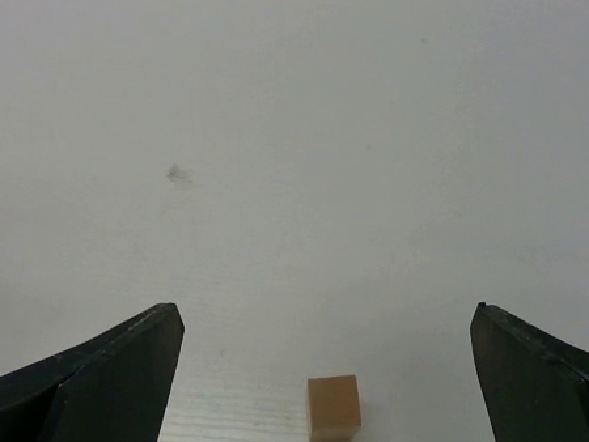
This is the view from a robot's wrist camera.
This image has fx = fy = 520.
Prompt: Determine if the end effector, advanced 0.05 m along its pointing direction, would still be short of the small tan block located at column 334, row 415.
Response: nope

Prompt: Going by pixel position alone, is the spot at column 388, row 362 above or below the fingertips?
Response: below

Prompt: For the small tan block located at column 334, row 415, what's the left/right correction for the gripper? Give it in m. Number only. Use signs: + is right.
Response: 0.006

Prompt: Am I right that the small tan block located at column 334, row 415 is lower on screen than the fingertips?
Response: yep

